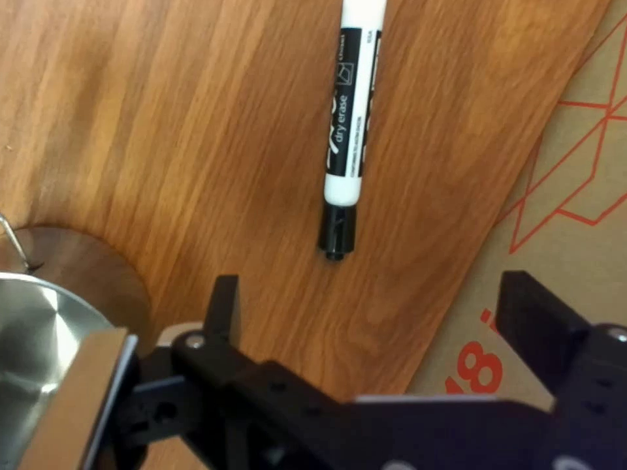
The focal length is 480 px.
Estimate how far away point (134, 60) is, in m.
0.204
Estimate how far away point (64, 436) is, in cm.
8.4
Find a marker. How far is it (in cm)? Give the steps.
Location: (349, 105)
Opposite edges: (330, 126), (367, 131)
Size in pixels = √((367 − 330)² + (131 − 126)²) = 37 px
Real size ≈ 1.7 cm
Distance = focal length × real size ÷ size in pixels = 480 × 1.7 ÷ 37 = 22.1 cm
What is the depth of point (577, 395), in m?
0.088
